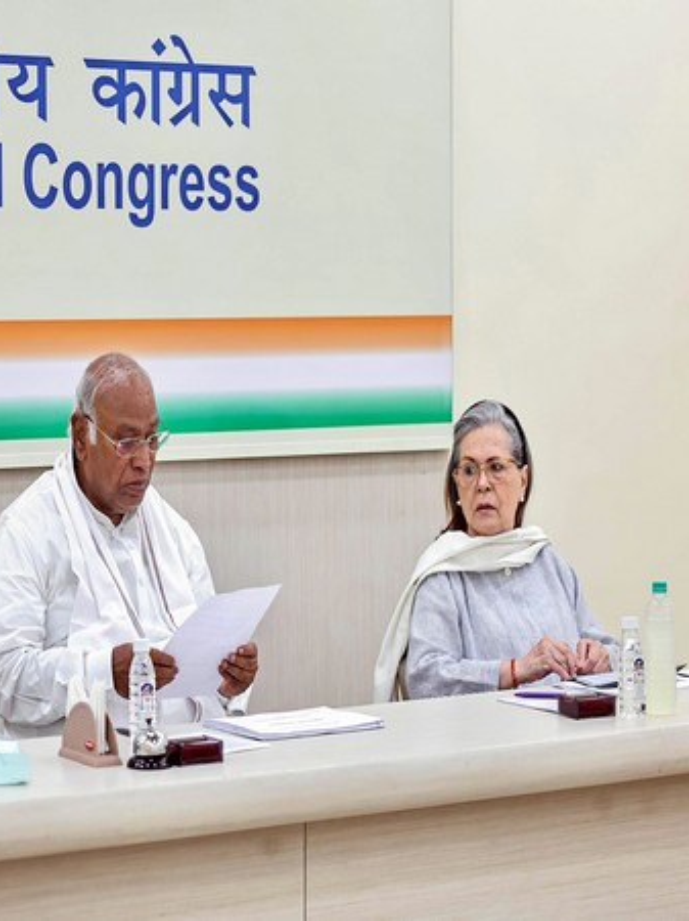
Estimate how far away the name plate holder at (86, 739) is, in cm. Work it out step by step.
Endpoints: (87, 704), (87, 766)
True size ≈ 11.7 cm
Size in the image = 766 − 704 = 62 px
Focal length ≈ 1840 px
Distance = focal length × true size ÷ size in the image = 1840 × 11.7 ÷ 62 = 347.2 cm
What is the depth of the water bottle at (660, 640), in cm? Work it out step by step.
Endpoints: (656, 580), (662, 716)
True size ≈ 28.7 cm
Size in the image = √((662 − 656)² + (716 − 580)²) = 136 px
Distance = focal length × true size ÷ size in the image = 1840 × 28.7 ÷ 136 = 388.3 cm
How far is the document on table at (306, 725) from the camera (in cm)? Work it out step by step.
Endpoints: (215, 732), (373, 715)
True size ≈ 32.8 cm
Size in the image = √((373 − 215)² + (732 − 715)²) = 159 px
Distance = focal length × true size ÷ size in the image = 1840 × 32.8 ÷ 159 = 379.6 cm
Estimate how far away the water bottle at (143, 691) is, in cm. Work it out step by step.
Endpoints: (138, 638), (138, 740)
True size ≈ 19.0 cm
Size in the image = 740 − 638 = 102 px
Distance = focal length × true size ÷ size in the image = 1840 × 19.0 ÷ 102 = 342.7 cm
